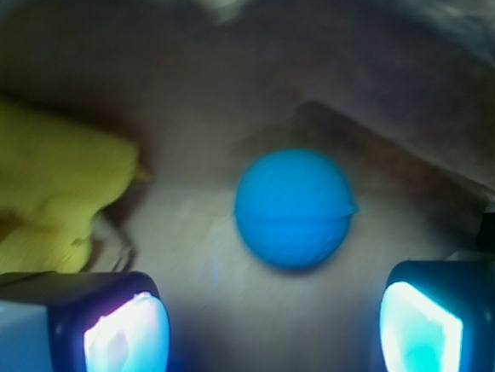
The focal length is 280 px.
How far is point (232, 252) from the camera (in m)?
0.113
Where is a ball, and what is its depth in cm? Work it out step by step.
Pixel: (296, 206)
Edges: (251, 251), (336, 165)
Span in the image = sqrt((336 - 251)**2 + (251 - 165)**2) = 121 px
Actual span ~ 3.8 cm
Depth = focal length * actual span / span in the image = 280 * 3.8 / 121 = 8.8 cm
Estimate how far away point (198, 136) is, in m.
0.110
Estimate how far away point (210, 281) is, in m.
0.109
